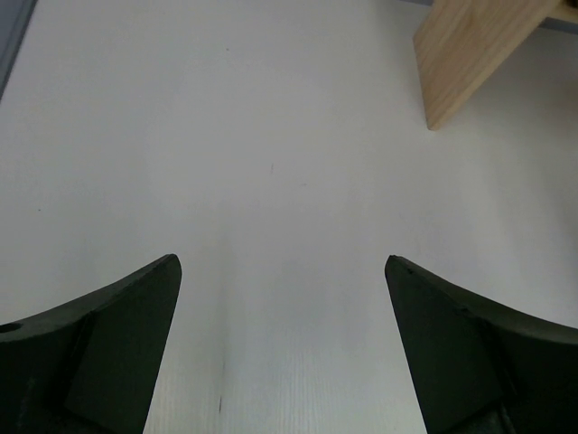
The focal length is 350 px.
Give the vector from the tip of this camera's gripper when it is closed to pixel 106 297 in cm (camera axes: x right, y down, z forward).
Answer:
(-4.9, 0.2, -5.2)

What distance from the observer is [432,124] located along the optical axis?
534 mm

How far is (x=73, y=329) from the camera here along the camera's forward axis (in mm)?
76

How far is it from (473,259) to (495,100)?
30.7 centimetres

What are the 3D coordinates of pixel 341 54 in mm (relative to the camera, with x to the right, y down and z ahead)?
(83, -268, 567)

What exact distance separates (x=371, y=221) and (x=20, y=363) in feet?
1.406

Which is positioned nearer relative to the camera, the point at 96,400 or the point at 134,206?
the point at 96,400

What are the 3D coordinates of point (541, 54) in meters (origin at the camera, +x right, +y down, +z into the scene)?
(0.486, -0.321, 0.675)

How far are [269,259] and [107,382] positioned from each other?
0.326 metres

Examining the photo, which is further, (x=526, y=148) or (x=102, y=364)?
(x=526, y=148)

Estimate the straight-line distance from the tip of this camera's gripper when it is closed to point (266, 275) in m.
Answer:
0.262

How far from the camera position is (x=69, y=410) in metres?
0.074

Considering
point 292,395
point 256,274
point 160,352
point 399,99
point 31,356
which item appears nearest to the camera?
point 31,356

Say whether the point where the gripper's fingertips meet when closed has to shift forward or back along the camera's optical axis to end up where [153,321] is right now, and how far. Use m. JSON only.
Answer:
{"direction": "back", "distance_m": 0.029}

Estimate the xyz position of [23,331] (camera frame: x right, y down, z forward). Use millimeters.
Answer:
(-54, 23, 71)

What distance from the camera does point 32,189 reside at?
392mm

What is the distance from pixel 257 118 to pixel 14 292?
0.343m

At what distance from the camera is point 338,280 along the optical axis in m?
0.421

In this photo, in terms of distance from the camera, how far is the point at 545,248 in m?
0.501

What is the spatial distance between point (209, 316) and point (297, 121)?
11.32 inches

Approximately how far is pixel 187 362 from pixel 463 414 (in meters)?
0.323

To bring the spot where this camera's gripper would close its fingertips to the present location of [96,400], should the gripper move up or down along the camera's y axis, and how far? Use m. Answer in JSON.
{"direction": "down", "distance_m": 0.024}

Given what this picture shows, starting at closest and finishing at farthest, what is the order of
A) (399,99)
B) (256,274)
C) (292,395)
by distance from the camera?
1. (292,395)
2. (256,274)
3. (399,99)

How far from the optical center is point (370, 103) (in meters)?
0.538

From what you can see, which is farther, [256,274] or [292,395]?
[256,274]

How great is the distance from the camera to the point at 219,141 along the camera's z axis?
1.514 feet

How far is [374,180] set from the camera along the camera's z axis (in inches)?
19.14
